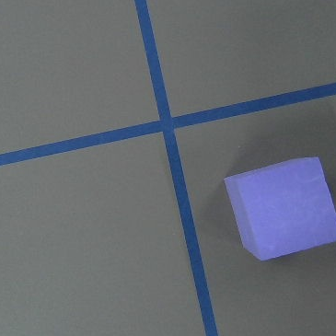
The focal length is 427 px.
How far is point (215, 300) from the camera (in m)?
0.362
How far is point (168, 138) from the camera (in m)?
0.370
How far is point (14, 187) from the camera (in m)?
0.380
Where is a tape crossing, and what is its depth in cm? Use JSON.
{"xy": [167, 123], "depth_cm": 37.1}
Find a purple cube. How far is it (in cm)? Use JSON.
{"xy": [285, 205], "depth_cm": 30.0}
